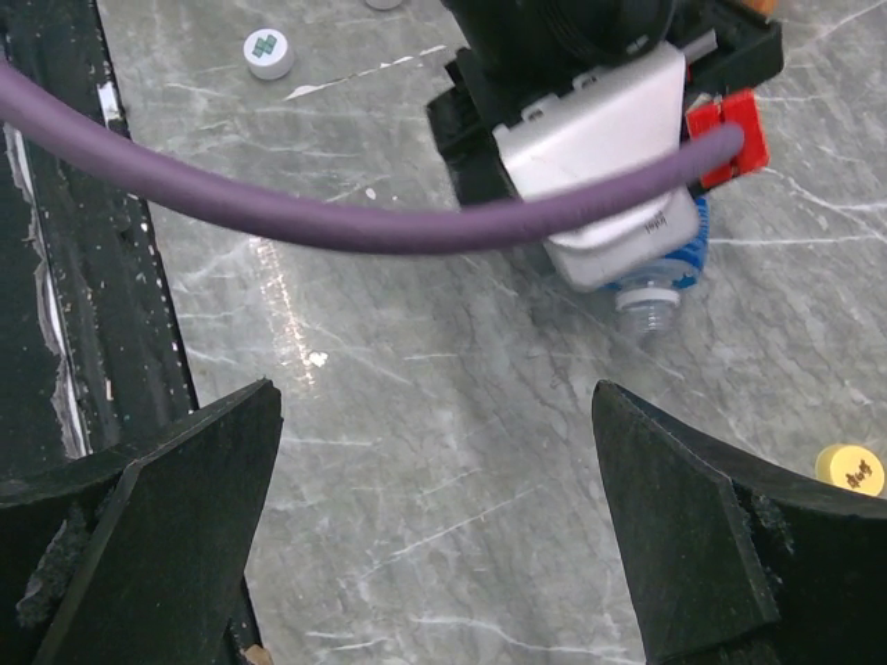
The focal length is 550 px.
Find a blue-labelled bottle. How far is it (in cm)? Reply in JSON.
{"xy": [647, 291], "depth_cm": 28.4}
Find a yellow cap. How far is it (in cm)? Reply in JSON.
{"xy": [848, 467], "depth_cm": 28.6}
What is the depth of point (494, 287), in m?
0.323
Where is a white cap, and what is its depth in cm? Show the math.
Location: (269, 56)
Edge pixels: (256, 31), (279, 77)
Size in the image = √((279 − 256)² + (77 − 31)²) = 51 px
Real size ≈ 3.3 cm
Distance from the camera = focal length × real size / size in the image = 550 × 3.3 / 51 = 35.6 cm
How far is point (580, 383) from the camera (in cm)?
31.0
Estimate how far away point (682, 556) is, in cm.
9.1
